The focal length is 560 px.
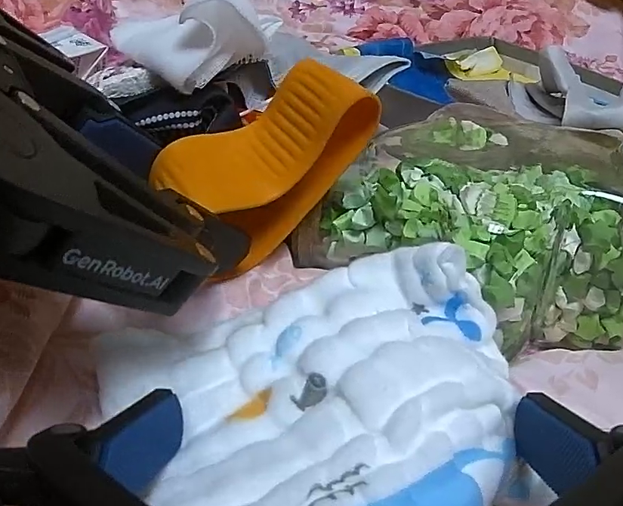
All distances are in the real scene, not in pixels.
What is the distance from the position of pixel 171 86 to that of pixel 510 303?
181 millimetres

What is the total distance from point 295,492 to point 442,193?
0.512ft

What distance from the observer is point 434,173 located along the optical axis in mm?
253

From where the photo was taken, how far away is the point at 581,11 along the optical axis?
60.3cm

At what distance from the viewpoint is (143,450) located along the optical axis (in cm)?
11.8

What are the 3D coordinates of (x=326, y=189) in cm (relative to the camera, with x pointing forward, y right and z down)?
(22.6, 0.6, -2.5)

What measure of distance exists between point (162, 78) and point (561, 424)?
226 mm

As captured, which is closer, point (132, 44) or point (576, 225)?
point (576, 225)

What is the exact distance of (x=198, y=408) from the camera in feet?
0.497

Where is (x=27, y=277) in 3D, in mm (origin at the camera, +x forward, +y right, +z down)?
(100, -56, 4)

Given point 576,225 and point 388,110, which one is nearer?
point 576,225

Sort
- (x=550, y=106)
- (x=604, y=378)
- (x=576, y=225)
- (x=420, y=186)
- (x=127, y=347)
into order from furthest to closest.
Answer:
(x=550, y=106) → (x=420, y=186) → (x=576, y=225) → (x=604, y=378) → (x=127, y=347)

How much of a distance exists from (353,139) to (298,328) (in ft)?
0.275

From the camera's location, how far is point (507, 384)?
0.155m

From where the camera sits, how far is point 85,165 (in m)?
0.129

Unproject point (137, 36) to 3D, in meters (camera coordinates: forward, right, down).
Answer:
(0.266, -0.092, -0.112)

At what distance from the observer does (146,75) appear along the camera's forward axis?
0.252 meters

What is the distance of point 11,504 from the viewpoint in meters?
0.075

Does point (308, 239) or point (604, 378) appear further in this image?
point (308, 239)

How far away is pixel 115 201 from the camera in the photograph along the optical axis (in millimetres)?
123

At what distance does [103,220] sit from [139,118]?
5.98 inches

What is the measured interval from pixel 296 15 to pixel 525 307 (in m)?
0.486

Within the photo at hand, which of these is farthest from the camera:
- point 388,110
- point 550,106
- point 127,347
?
point 388,110
